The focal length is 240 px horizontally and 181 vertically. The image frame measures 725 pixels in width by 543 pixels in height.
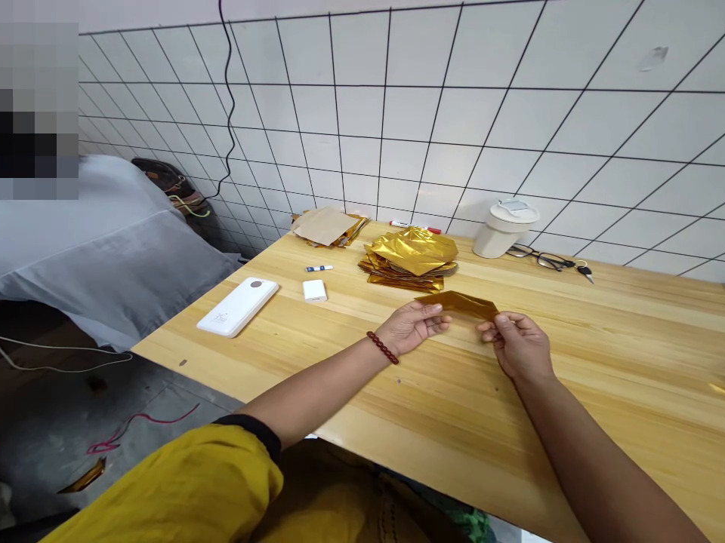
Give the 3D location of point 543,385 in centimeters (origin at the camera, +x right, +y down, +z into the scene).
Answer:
(22.8, 19.0, 29.9)

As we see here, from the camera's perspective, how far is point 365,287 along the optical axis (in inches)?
19.54

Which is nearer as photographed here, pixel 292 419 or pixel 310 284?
pixel 292 419

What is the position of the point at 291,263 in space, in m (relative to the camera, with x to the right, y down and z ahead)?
(-0.162, -0.024, 0.539)

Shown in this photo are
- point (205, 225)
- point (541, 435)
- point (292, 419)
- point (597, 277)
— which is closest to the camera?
point (292, 419)

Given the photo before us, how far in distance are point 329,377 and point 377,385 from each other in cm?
8.4

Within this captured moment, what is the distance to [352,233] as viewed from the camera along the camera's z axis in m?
0.622

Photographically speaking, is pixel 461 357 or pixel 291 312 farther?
pixel 291 312

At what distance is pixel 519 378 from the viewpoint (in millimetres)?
323

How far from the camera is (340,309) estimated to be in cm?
44.9

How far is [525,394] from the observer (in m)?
0.316

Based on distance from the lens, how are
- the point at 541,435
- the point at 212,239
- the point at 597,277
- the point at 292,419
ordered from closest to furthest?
the point at 292,419
the point at 541,435
the point at 597,277
the point at 212,239

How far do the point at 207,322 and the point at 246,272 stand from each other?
17.0 centimetres

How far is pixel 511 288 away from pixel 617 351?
0.198 metres

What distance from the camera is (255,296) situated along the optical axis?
0.436 m

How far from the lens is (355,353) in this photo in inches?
13.58

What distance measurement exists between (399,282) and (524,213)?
0.296 m

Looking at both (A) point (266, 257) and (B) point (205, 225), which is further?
(B) point (205, 225)

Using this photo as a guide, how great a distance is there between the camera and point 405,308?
1.297 ft

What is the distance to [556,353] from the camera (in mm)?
388

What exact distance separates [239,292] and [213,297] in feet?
0.269

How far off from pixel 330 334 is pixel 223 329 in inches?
6.97

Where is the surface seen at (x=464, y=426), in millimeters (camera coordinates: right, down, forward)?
(132, 267, 307)
